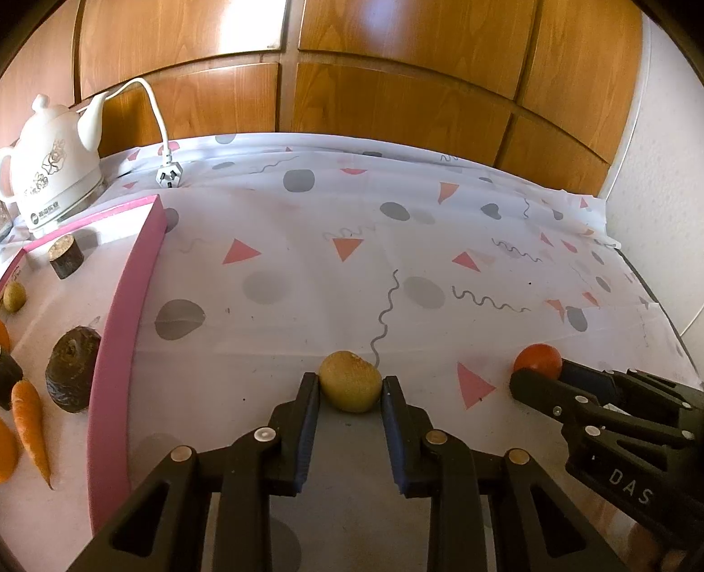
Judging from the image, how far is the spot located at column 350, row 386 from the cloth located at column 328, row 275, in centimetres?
8.9 centimeters
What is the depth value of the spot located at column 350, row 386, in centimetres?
10.6 centimeters
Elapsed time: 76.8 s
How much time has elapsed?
76.8 seconds
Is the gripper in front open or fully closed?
Its jaws are partly open, with a small round yellowish-brown object between the tips.
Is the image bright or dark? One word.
Bright
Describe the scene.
A table covered with a white cloth printed with grey spots, reddish triangles and squiggles stands before a curved wood-panelled backdrop. On the left are a white kettle and a pink-edged tray holding fruit- and vegetable-like items. Black gripper jaws reach in from the bottom, and another black gripper with a round orange-red object is on the right.
